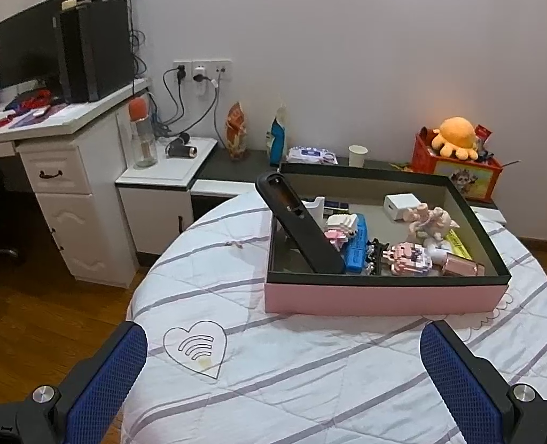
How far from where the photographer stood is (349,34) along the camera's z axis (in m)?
1.077

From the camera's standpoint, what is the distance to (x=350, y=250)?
0.402 metres

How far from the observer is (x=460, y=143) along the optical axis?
1.053 metres

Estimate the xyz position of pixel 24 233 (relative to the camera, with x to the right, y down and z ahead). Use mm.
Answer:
(-1454, 58, 1523)

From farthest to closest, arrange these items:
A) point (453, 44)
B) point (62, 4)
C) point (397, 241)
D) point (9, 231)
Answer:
point (9, 231) → point (453, 44) → point (62, 4) → point (397, 241)

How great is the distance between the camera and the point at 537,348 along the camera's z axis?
27.7cm

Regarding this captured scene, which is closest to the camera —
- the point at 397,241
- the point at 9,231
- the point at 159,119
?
the point at 397,241

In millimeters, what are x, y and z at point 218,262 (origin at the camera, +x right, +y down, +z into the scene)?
(-68, 50, 400)

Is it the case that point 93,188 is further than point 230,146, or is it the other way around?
point 230,146

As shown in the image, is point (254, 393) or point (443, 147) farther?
point (443, 147)

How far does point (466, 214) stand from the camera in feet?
1.380

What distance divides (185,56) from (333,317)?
48.82 inches

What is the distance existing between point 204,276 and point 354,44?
1100 mm

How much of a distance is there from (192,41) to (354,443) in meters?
1.367

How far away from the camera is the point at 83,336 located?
1061 millimetres

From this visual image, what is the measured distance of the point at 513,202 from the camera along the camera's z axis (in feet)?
4.473

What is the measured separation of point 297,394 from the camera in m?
0.266

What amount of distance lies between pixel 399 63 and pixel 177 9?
0.903m

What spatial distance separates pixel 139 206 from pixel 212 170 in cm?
31.5

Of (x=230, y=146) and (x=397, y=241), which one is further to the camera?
(x=230, y=146)

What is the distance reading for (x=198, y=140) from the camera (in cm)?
137.3

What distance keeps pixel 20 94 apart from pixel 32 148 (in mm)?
742

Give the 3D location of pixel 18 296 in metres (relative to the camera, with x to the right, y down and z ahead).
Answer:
(-1.190, 0.339, 1.169)
